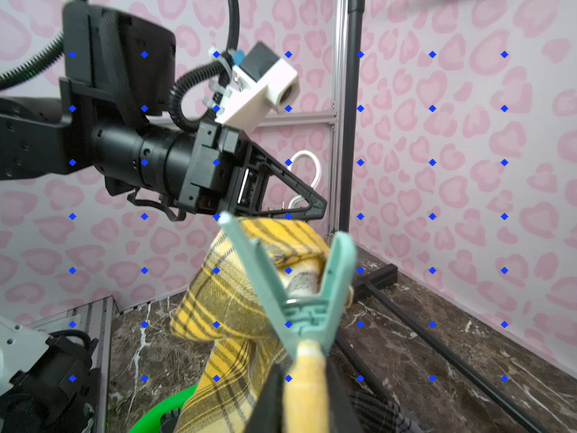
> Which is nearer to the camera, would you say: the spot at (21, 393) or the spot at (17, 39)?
That would be the spot at (21, 393).
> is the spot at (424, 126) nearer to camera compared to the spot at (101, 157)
No.
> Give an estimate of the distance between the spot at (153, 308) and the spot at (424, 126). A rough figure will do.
About 79 cm, straight-line.
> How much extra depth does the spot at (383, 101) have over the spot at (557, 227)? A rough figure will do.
Roughly 25 cm farther from the camera.
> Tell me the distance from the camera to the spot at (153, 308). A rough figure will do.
Somewhere near 61 cm.
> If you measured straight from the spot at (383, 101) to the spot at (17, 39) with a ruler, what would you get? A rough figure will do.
Somewhere around 78 cm.
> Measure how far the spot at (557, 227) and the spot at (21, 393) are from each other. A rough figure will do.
I'd say 83 cm.
